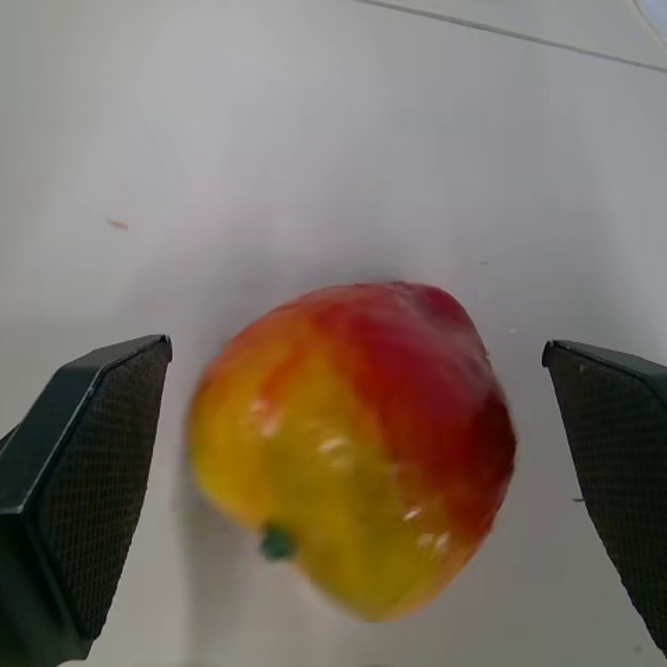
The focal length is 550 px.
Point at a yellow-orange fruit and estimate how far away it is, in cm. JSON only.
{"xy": [355, 442], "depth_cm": 7.8}
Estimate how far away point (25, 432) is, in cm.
6.4
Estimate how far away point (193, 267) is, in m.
0.134
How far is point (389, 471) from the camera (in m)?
0.078
